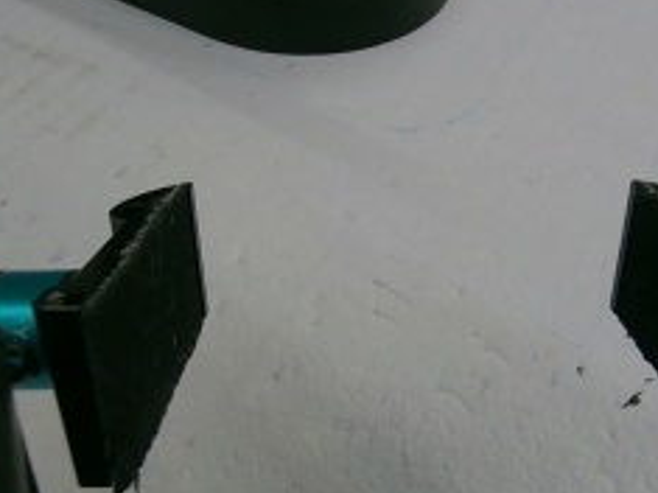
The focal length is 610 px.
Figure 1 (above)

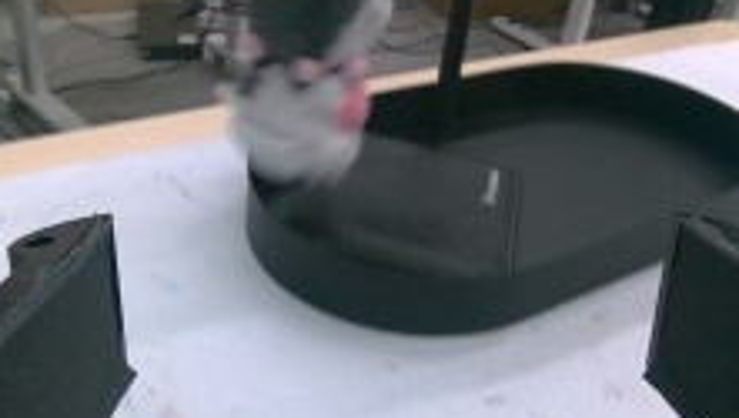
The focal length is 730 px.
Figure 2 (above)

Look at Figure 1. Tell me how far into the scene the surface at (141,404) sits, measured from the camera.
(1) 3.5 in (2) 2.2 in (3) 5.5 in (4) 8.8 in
(1)
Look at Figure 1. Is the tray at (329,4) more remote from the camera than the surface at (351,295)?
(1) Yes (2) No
(1)
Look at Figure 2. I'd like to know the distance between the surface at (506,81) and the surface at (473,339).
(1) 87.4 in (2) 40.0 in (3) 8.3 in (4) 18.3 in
(3)
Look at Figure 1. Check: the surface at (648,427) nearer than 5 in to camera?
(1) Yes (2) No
(2)
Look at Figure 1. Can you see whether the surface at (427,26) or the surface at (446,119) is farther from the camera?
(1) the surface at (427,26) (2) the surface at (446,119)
(1)
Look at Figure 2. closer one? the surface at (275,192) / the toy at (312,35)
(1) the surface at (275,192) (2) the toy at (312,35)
(2)
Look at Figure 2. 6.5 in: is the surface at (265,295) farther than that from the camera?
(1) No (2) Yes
(2)
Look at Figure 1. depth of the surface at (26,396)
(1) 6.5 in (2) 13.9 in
(1)
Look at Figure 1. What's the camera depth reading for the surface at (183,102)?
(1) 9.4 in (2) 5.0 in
(1)
